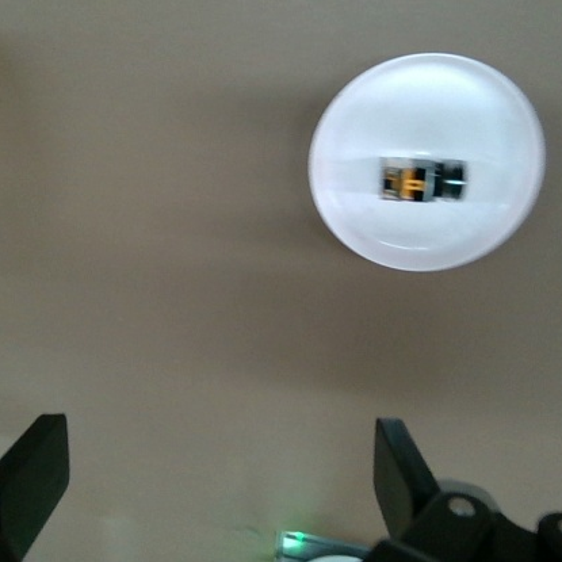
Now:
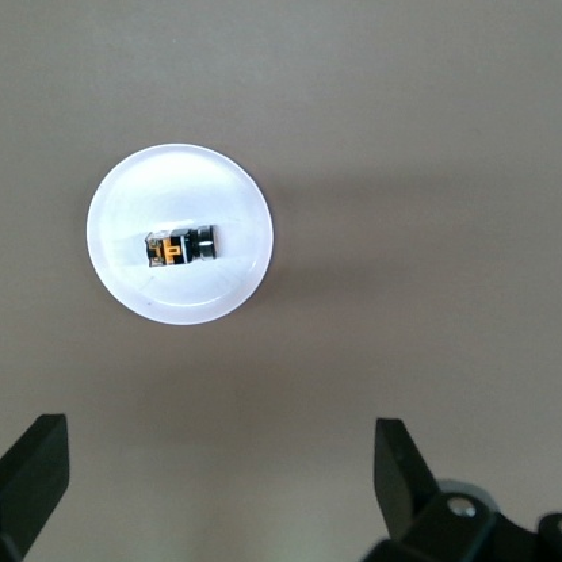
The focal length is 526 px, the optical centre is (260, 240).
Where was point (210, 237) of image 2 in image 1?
[460, 175]
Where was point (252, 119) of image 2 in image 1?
[546, 34]
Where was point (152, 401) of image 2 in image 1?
[337, 340]
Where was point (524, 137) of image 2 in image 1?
out of view
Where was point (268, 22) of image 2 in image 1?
out of view
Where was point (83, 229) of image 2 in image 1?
[306, 143]
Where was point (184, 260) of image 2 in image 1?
[424, 198]
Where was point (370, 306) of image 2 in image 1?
out of view
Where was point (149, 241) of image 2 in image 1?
[387, 169]
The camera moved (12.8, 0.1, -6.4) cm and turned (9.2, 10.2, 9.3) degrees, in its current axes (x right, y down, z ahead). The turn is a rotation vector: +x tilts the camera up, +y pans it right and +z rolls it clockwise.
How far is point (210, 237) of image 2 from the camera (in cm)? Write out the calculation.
Match in image 1: (460, 175)
Lens distortion: small
With the camera's turn undone = (460, 175) rotated by (-9.2, -10.2, -9.3) degrees = (352, 238)
Shift in x = 352 - 210 = 142 px
Pixels from centre = 352 - 260 = 92 px
Depth = (focal length * move right - pixels from centre * move ahead) / shift = (526 * 12.8 - 92 * (-6.4)) / 142 = (6732.8 - (-588.8)) / 142 = 7321.6 / 142 = 51.6 cm
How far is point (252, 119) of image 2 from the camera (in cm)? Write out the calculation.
Match in image 1: (546, 34)
Lens distortion: small
With the camera's turn undone = (546, 34) rotated by (-9.2, -10.2, -9.3) degrees = (398, 106)
Shift in x = 398 - 252 = 146 px
Pixels from centre = 398 - 260 = 138 px
Depth = (focal length * move right - pixels from centre * move ahead) / shift = (526 * 12.8 - 138 * (-6.4)) / 146 = (6732.8 - (-883.2)) / 146 = 7616 / 146 = 52.2 cm
